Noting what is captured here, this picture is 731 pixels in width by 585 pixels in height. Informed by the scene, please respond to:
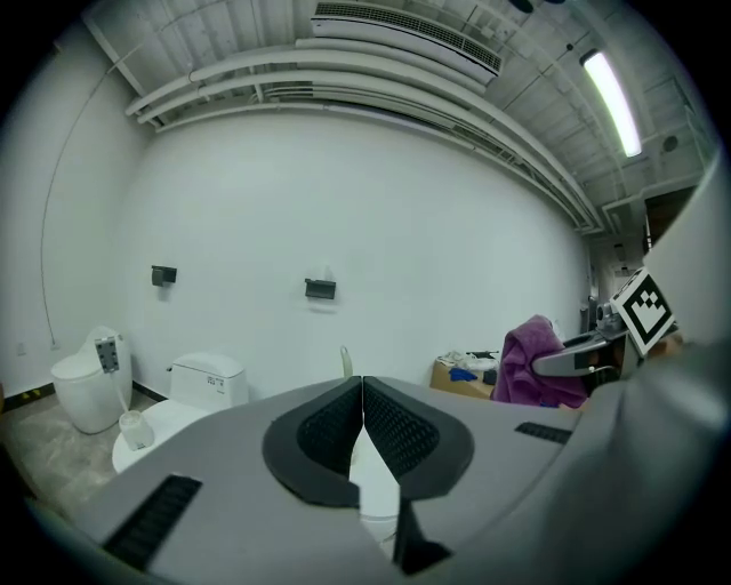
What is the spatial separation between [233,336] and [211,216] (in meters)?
0.751

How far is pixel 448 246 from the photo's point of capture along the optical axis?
40.91 inches

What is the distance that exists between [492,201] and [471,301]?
87.9 cm

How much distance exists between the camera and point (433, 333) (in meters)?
1.010

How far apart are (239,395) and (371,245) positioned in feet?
3.400

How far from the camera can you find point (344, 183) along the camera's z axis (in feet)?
3.095

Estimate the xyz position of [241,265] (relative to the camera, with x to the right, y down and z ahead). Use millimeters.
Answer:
(-682, -154, 847)

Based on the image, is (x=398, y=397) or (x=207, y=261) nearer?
(x=398, y=397)

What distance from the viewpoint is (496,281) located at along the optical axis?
110.3 centimetres

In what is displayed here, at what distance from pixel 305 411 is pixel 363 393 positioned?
46mm

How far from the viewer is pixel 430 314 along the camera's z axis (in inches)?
39.69

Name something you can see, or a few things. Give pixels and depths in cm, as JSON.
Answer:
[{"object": "cloth", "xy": [520, 346], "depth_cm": 19.2}]

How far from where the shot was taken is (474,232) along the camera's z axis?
108.1 centimetres

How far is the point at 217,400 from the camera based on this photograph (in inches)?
21.36

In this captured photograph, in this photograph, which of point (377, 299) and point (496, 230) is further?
point (496, 230)

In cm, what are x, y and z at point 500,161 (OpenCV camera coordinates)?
(123.7, -118.3, 107.6)

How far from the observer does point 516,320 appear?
1141mm

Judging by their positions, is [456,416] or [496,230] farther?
[496,230]
